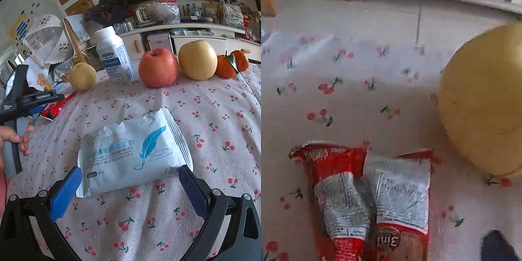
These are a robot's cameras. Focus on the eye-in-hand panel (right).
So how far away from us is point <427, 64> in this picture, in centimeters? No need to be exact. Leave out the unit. 23
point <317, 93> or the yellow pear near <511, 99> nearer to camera yellow pear near <511, 99>
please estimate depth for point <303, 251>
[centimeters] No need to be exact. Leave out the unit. 14
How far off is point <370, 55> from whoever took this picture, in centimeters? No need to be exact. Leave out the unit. 23
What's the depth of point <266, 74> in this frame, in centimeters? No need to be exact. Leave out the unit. 21
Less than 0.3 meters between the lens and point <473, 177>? yes
